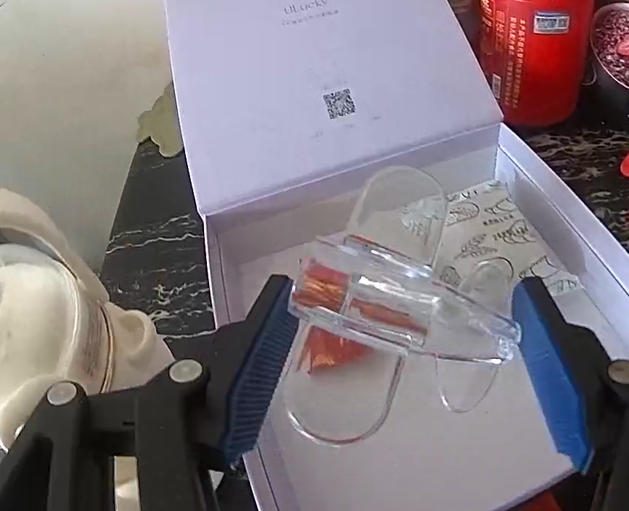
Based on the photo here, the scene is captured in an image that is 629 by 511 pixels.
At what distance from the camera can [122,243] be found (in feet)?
1.238

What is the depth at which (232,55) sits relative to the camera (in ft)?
0.994

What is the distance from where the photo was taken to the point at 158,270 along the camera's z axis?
350 mm

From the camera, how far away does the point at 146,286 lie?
13.47 inches

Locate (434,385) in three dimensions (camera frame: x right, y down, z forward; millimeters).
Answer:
(66, 78, 248)

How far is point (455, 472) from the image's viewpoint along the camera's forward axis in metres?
0.215

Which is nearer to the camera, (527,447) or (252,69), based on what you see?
(527,447)

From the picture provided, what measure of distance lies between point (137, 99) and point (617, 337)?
1.990 feet

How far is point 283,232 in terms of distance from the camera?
1.047ft

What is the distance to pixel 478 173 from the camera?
0.323 metres

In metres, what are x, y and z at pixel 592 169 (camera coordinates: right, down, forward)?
(0.232, -0.065, 0.319)

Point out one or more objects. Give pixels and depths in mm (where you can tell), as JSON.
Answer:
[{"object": "red canister", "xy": [536, 32], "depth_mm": 284}, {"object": "open lavender box", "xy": [609, 279], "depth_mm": 225}, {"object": "clear plastic stand", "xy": [399, 308]}]

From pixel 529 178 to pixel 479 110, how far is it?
2.43 inches

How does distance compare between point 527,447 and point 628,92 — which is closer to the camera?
point 527,447

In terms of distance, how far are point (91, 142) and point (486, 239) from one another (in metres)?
0.593

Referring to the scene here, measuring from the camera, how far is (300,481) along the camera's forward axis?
230mm

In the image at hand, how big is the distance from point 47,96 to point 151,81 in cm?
17.4
